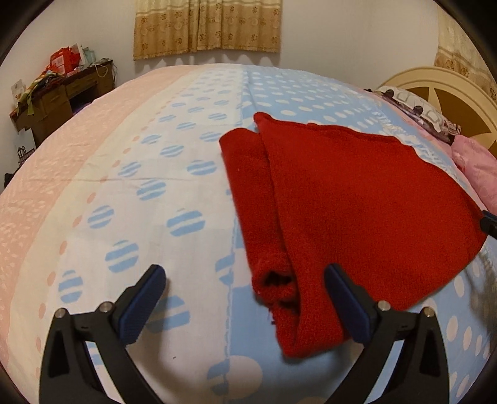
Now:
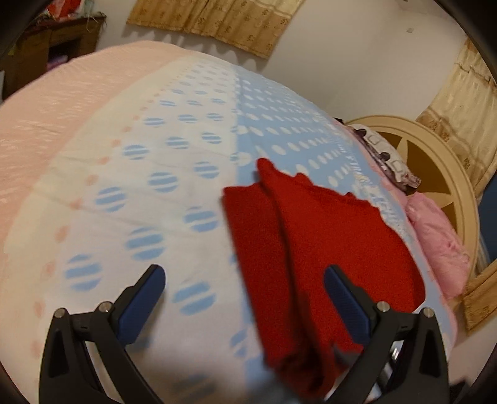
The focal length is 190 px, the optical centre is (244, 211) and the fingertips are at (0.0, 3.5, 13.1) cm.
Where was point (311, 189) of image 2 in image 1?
[318, 130]
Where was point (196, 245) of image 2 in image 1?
[194, 185]
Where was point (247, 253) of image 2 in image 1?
[240, 184]
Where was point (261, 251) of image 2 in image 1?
[254, 182]
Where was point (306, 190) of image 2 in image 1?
[312, 132]
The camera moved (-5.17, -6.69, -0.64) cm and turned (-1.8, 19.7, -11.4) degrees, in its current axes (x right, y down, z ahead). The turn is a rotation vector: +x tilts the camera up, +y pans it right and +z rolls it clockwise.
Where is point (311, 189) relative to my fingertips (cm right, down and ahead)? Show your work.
In image 1: (318, 130)
Lens distortion: too large to triangulate
Estimated depth ≈ 25.0 cm
Right of the camera ≈ 9.2 cm
Down from the camera ≈ -3.0 cm
From the fingertips = (right, down, depth) - fingertips = (9.2, -3.0, 25.0) - (0.0, 3.5, 13.1) = (9.2, -6.5, 11.9) cm
Between the fingers? no
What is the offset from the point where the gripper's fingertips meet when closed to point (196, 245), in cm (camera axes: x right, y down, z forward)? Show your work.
In image 1: (194, 185)
Lens distortion: small
With the camera's turn undone = (194, 185) rotated by (1.8, -19.7, 11.4) degrees = (122, 156)
Shift in y = 156 - 245 = -89 px
Pixels from centre = 156 - 211 = -55 px
Depth = (focal length · move down - pixels from centre · move ahead) / shift = (190 · (-6.69) - (-55) · (-0.64)) / (-89) = (-1271.1 - 35.2) / (-89) = -1306.3 / (-89) = 14.7 cm
Right of the camera ≈ -3.8 cm
Down from the camera ≈ 2.8 cm
From the fingertips = (right, down, depth) - fingertips = (-3.8, 2.8, 14.7) - (0.0, 3.5, 13.1) = (-3.8, -0.7, 1.6) cm
Between the fingers? no
